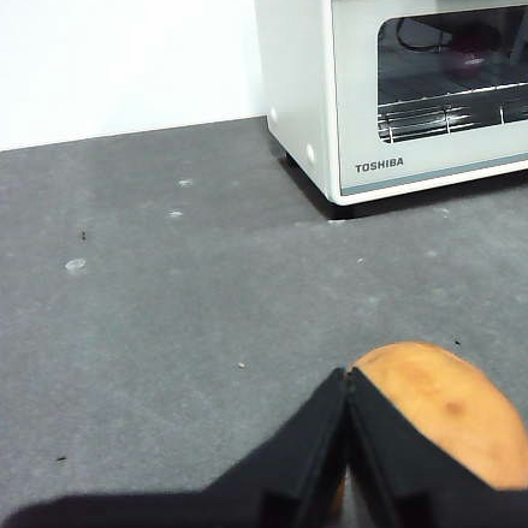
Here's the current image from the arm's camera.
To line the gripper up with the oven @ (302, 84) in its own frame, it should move 3.5 cm left and 6.1 cm up.
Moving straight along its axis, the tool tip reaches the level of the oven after 35.4 cm.
